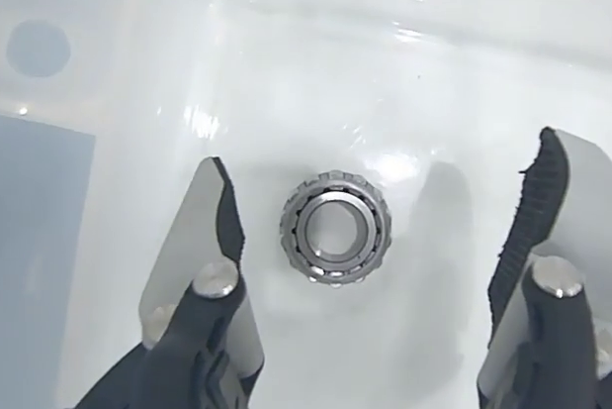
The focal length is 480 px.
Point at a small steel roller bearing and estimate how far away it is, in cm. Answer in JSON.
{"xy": [338, 239], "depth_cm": 16.0}
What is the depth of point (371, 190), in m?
0.154
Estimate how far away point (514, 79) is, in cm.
17.2
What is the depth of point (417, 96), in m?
0.170
